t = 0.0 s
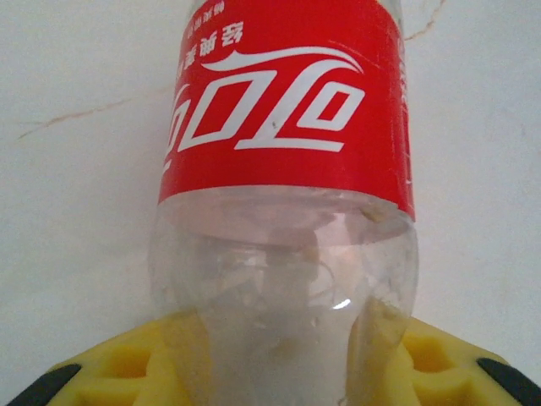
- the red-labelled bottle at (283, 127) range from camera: 6.7 centimetres
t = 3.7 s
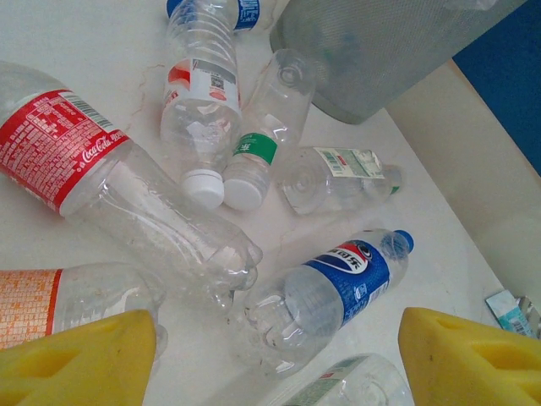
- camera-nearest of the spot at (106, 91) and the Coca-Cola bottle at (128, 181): the Coca-Cola bottle at (128, 181)
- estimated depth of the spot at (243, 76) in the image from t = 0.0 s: 7.1 centimetres
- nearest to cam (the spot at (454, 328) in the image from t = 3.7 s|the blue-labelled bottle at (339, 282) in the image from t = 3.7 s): the spot at (454, 328) in the image from t = 3.7 s
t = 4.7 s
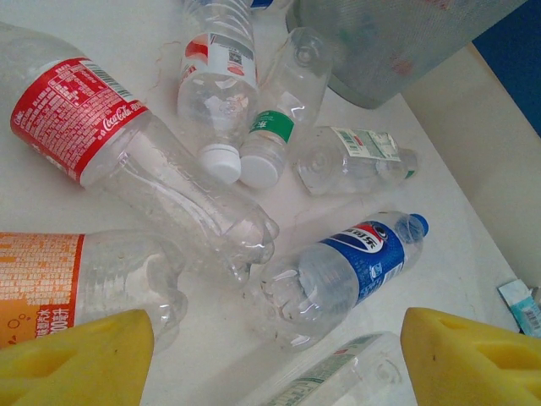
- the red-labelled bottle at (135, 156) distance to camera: 18.8 centimetres
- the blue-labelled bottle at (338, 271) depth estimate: 23.3 centimetres
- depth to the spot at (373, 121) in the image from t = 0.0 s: 7.2 centimetres
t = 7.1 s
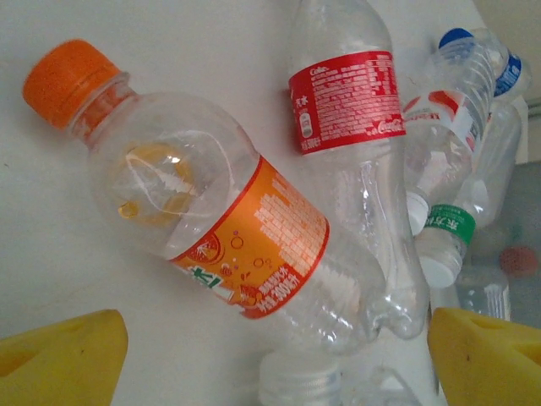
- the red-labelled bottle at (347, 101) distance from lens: 17.0 centimetres
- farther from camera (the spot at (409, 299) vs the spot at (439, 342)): the spot at (409, 299)
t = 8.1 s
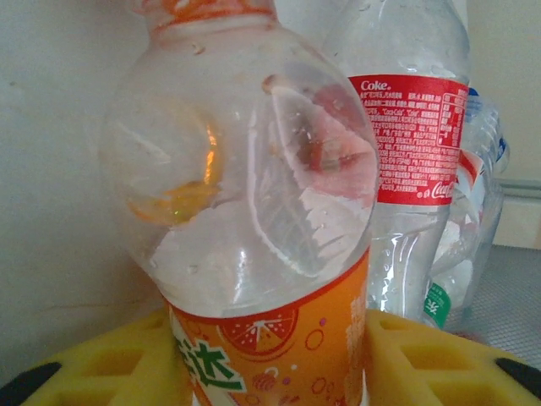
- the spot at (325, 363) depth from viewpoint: 6.9 centimetres
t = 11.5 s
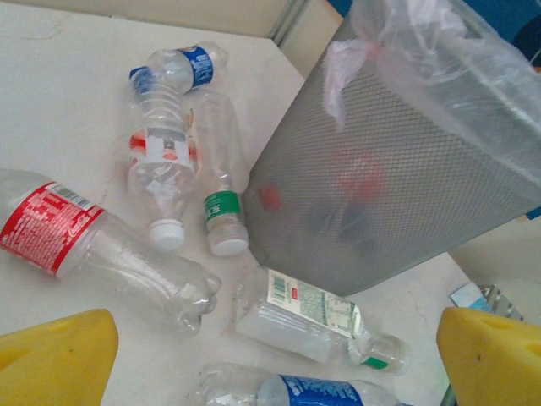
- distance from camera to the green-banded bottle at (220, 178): 36.3 centimetres
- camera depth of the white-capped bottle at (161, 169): 31.6 centimetres
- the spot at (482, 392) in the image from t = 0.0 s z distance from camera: 5.4 centimetres
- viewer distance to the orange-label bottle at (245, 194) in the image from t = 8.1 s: 6.4 centimetres
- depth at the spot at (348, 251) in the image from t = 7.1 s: 13.7 centimetres
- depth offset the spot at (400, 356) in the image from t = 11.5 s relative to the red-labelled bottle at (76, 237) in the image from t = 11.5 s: 11.7 centimetres
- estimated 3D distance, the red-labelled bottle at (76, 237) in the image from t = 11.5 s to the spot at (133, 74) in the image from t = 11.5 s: 26.1 centimetres
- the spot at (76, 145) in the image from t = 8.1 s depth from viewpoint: 7.7 centimetres
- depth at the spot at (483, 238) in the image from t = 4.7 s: 54.0 centimetres
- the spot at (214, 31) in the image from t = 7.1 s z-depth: 17.8 centimetres
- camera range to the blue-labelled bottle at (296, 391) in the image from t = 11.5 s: 25.9 centimetres
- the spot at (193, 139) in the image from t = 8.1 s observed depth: 6.7 centimetres
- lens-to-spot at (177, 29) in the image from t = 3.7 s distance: 31.0 centimetres
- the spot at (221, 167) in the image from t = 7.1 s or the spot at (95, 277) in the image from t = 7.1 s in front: the spot at (221, 167) in the image from t = 7.1 s
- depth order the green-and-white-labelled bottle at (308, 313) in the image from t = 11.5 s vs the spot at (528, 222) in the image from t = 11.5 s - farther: the spot at (528, 222) in the image from t = 11.5 s
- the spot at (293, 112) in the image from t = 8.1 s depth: 7.0 centimetres
